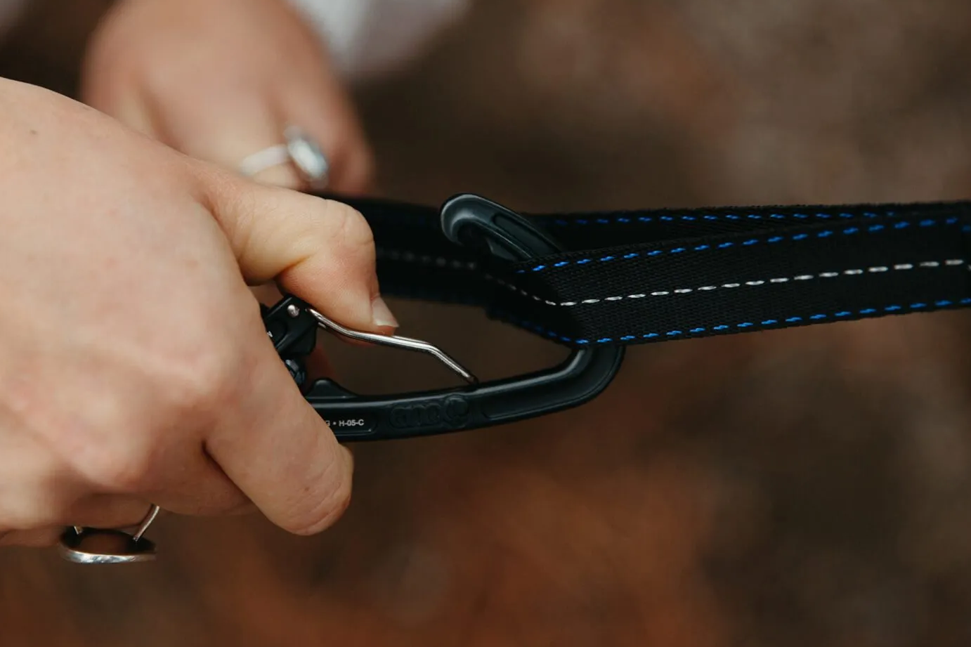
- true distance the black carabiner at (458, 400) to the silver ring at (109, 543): 76 mm
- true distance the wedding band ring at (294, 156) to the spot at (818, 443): 250 mm
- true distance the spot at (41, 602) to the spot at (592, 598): 192 mm
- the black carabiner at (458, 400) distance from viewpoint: 271 mm
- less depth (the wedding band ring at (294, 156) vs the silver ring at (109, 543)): the silver ring
